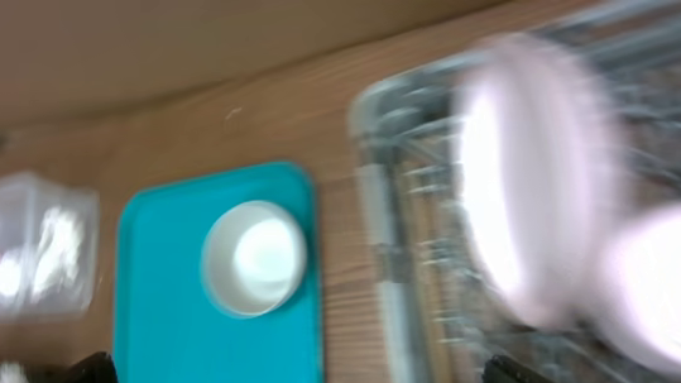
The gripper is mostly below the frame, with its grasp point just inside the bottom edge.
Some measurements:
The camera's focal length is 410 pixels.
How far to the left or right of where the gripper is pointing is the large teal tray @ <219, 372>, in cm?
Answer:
left by 9.6cm
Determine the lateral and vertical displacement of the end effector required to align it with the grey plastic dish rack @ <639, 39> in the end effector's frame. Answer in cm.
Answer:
right by 25.4cm / up by 7.2cm
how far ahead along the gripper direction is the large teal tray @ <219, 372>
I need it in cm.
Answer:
~29.6cm
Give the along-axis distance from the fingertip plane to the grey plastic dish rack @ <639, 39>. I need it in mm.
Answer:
~264mm
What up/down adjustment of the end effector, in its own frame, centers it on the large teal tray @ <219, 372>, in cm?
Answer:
down by 28.7cm
